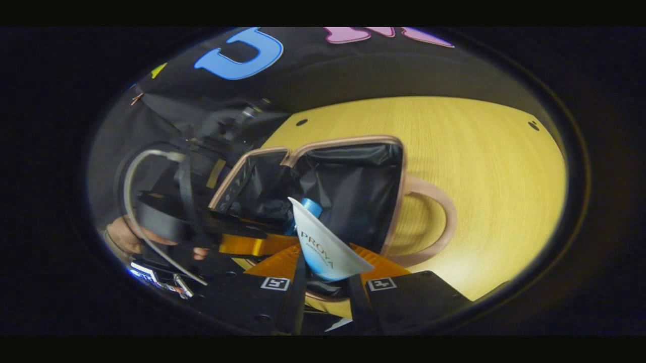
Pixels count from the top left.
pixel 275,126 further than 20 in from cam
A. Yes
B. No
A
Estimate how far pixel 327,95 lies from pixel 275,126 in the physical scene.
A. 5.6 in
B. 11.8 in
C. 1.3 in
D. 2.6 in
B
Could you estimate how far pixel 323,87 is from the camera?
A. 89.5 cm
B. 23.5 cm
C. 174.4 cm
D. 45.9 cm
D
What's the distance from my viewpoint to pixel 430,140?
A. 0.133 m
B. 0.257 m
B
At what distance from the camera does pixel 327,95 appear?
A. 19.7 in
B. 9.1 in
A
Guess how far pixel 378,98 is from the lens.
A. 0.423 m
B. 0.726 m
A
